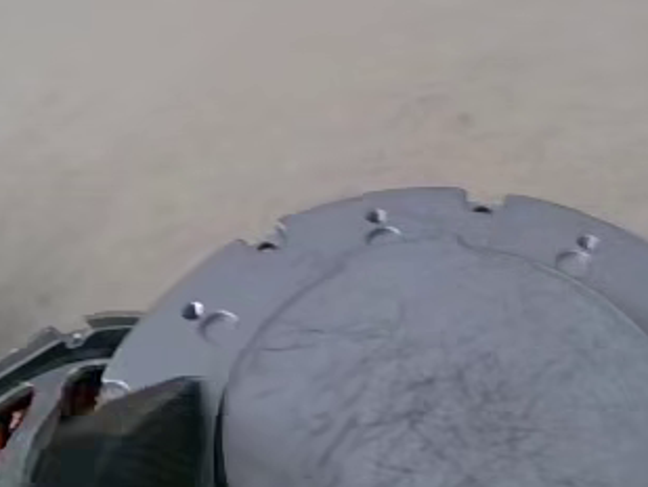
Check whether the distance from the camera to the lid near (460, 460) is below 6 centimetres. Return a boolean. false
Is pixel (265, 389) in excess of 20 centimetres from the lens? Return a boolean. false
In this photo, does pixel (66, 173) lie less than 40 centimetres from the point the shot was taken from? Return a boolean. true
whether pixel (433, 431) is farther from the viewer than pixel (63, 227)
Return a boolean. false
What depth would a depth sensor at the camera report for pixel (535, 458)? In this image, the depth of pixel (535, 458) is roughly 9.1 centimetres.
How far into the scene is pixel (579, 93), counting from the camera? The camera sees pixel (579, 93) at a depth of 17.9 centimetres.
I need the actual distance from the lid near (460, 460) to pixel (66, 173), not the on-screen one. The vector from the lid near (460, 460) to pixel (66, 173) has a length of 19.6 centimetres.
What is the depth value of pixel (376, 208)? Measured from the camera, pixel (376, 208) is 13.0 centimetres away.
